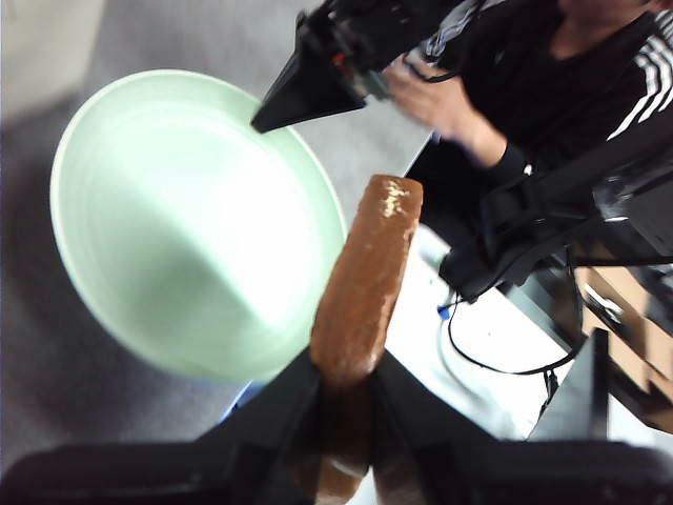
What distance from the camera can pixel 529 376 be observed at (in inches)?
21.68

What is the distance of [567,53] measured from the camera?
853 mm

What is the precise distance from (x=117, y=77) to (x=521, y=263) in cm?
42.1

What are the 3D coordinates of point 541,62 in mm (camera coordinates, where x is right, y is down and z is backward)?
(363, -352, -887)

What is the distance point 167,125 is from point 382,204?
24.4cm

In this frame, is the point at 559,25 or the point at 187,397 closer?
the point at 187,397

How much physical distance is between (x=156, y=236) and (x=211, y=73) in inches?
10.78

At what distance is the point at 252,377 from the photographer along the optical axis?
0.931 feet

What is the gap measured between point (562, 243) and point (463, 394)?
17.6cm

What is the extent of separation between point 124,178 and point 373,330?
0.826 ft

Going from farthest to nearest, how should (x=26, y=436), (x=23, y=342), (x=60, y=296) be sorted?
(x=60, y=296) > (x=23, y=342) > (x=26, y=436)

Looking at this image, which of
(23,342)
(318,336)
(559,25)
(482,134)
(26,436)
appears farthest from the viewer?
(559,25)

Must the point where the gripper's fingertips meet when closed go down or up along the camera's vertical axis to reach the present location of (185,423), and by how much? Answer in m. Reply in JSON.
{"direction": "down", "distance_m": 0.085}

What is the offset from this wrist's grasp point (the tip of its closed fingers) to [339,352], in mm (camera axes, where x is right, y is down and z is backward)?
(-1, -6, 31)

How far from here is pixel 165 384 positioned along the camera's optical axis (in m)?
0.318

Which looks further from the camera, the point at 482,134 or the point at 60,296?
the point at 482,134

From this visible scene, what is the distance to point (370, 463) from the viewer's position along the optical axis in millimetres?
108

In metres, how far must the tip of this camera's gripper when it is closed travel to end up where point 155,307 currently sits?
0.201

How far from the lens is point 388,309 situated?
0.353ft

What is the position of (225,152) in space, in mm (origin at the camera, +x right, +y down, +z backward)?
(-85, -72, -342)

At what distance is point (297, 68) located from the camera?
1.029 feet

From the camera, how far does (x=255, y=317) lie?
0.331 metres

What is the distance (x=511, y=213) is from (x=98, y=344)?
0.369 m

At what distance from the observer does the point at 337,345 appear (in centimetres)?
10.2

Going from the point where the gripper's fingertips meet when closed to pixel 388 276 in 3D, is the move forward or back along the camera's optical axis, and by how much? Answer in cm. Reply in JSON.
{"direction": "back", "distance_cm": 2.3}

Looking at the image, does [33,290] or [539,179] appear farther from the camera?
[539,179]

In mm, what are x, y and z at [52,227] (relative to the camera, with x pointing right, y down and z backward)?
(-200, -17, -329)
